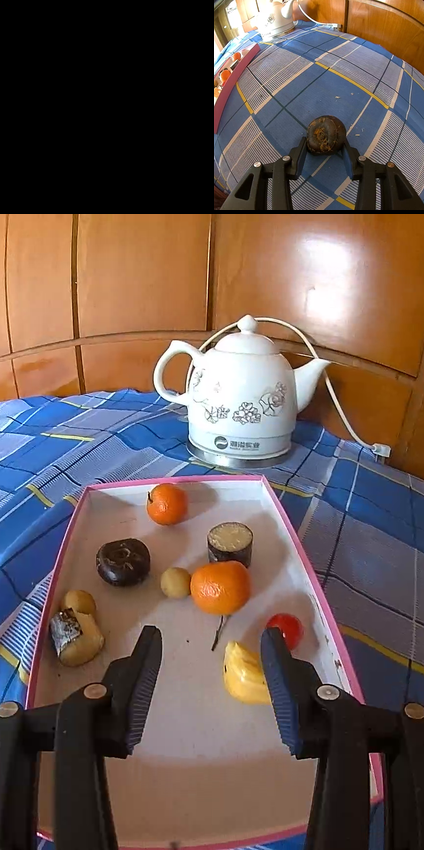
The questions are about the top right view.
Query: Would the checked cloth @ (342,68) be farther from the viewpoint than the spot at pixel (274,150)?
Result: Yes
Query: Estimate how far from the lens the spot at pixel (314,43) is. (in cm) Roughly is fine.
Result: 23 cm
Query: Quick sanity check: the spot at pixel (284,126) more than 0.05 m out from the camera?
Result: Yes
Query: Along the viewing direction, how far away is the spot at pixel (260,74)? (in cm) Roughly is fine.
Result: 19 cm
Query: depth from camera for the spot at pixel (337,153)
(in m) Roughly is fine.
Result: 0.11 m
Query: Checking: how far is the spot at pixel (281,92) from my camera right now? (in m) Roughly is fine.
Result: 0.16 m
